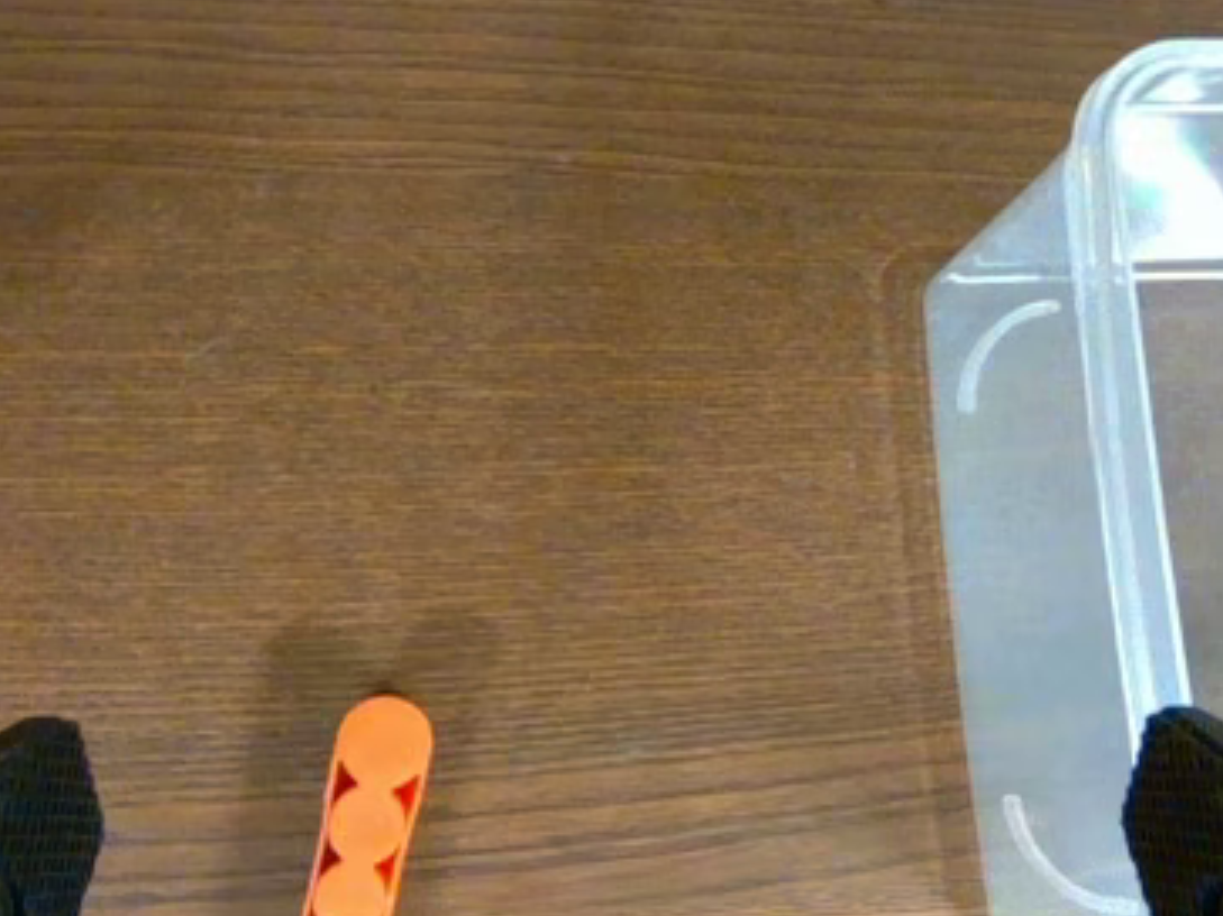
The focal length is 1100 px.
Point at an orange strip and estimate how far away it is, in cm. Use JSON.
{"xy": [382, 749], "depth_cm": 21.9}
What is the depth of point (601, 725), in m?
0.247
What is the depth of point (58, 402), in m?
0.249
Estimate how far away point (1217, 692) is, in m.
0.265
